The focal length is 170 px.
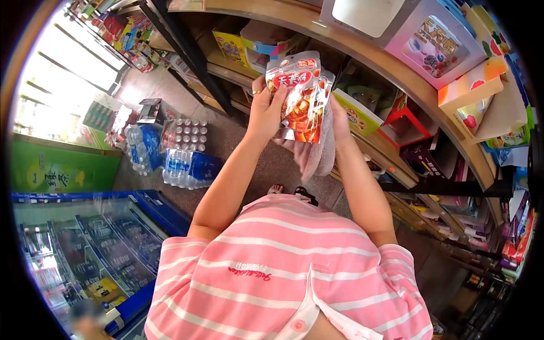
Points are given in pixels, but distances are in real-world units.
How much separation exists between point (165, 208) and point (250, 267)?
1.245 m

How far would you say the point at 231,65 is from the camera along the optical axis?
495mm

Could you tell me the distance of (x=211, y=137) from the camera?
135.2 centimetres

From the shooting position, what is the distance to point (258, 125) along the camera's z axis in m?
0.275

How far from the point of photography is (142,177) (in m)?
1.319

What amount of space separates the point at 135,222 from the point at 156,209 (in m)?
0.200

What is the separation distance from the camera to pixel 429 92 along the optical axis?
0.160 m

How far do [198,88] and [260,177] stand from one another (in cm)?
81.1

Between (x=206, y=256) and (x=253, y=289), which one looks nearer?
(x=253, y=289)

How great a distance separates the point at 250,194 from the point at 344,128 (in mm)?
1110

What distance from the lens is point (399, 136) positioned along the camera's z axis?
1.535 feet

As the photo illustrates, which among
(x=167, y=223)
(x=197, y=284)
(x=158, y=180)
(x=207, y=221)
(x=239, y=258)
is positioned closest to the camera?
(x=197, y=284)

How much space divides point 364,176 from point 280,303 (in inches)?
9.92

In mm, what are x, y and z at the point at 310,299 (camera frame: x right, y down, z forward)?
(32, 129, 133)

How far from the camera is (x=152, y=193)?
1087mm

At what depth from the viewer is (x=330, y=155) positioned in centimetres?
30.2

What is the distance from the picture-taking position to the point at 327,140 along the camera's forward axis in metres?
0.287

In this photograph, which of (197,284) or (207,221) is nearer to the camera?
(197,284)

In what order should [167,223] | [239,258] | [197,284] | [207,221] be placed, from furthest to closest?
[167,223] > [207,221] > [239,258] > [197,284]

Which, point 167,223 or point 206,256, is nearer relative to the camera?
point 206,256

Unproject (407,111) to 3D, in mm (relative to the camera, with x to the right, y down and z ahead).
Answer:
(297, -128, 300)

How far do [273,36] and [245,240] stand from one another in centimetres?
58.5

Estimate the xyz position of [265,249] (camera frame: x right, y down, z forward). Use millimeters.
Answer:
(-15, 100, 197)
